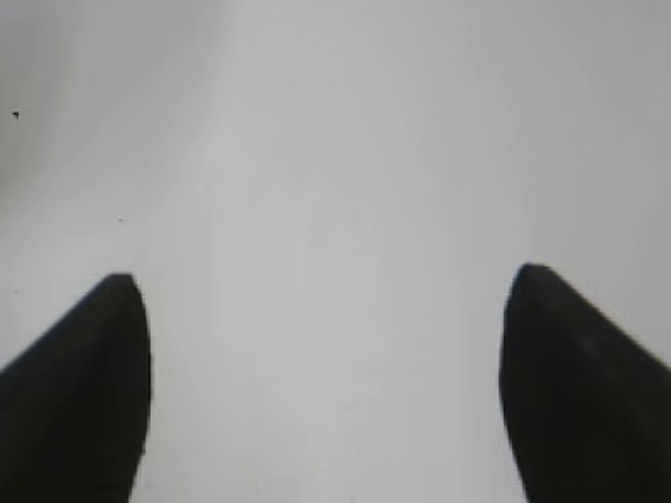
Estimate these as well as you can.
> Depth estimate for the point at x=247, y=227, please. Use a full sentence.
From the viewpoint of this photo, the point at x=247, y=227 is 39.8 centimeters away.
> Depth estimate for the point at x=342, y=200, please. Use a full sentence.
From the viewpoint of this photo, the point at x=342, y=200 is 40.2 centimeters away.
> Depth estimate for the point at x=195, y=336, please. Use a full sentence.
From the viewpoint of this photo, the point at x=195, y=336 is 37.3 centimeters away.
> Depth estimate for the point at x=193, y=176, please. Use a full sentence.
From the viewpoint of this photo, the point at x=193, y=176 is 41.4 centimeters away.
